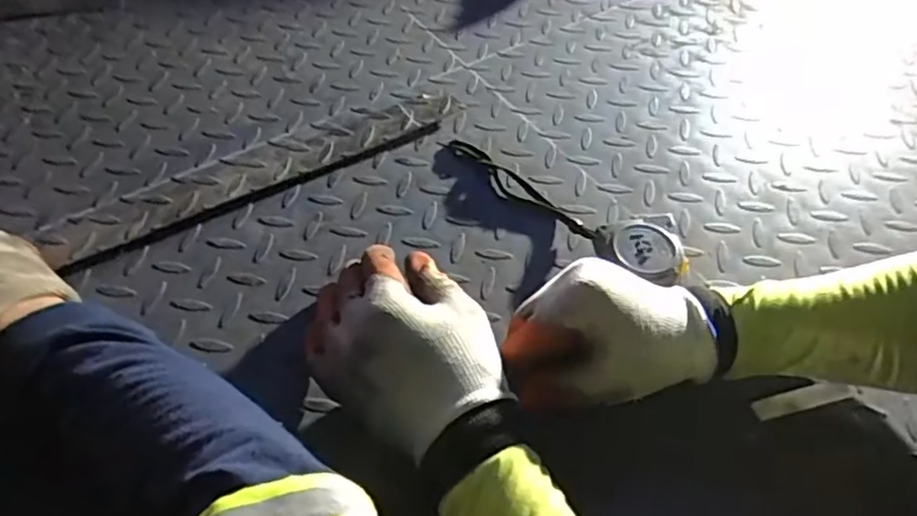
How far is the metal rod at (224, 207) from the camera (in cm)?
54.4
